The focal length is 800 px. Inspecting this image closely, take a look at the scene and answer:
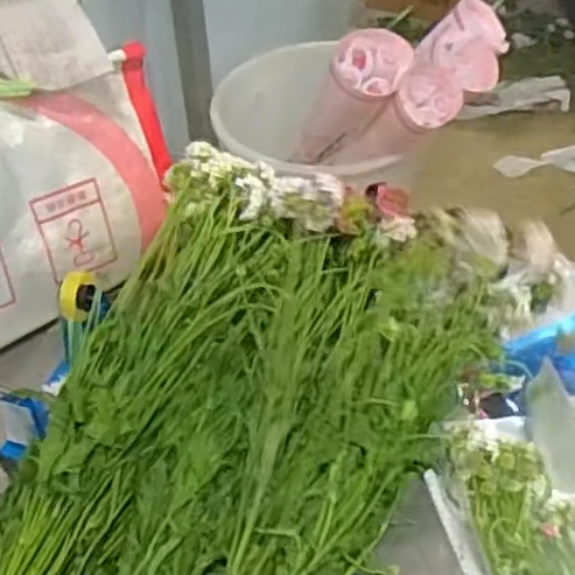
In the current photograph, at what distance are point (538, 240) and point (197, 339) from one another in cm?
33.3

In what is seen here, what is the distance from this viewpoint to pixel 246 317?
0.763m

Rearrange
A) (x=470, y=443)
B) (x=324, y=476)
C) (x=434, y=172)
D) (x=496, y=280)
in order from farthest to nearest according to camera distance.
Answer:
1. (x=434, y=172)
2. (x=496, y=280)
3. (x=470, y=443)
4. (x=324, y=476)

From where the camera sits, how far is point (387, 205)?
2.750ft

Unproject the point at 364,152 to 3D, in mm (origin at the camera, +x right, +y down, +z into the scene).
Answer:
(170, -297, 1838)

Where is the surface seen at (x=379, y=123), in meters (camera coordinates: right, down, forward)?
(0.192, -0.341, 1.743)

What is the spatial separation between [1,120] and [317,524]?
0.527 metres

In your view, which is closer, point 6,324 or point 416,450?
point 416,450

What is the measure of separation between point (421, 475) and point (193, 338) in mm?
248

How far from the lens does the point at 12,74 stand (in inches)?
32.14

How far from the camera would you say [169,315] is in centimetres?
73.3

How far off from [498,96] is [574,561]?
2.318 metres

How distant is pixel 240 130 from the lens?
2156mm

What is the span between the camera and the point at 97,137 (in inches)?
35.00

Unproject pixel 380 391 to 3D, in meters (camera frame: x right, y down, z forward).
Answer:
(0.080, 0.090, 0.687)

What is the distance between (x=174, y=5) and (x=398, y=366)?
145.3cm

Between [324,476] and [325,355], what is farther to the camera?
[325,355]

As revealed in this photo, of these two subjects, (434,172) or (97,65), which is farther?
(434,172)

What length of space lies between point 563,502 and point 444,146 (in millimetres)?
1976

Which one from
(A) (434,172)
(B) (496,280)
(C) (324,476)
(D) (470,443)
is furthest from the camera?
(A) (434,172)

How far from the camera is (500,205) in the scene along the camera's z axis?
7.937 ft

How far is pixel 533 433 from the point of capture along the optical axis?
76.5cm

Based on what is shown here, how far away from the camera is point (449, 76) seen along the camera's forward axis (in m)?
1.792
